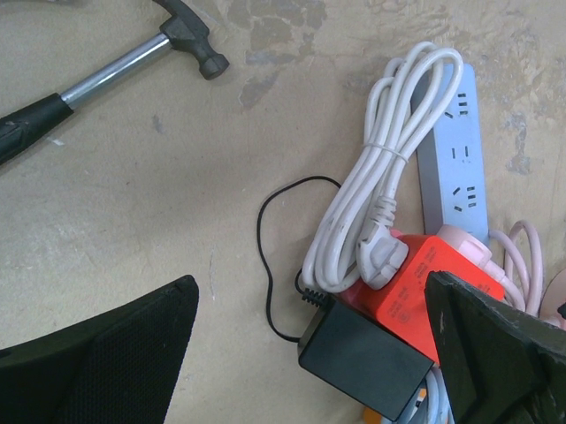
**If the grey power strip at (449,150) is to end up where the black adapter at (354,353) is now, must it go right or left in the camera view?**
left

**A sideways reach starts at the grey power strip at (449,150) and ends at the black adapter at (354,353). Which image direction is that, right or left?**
left

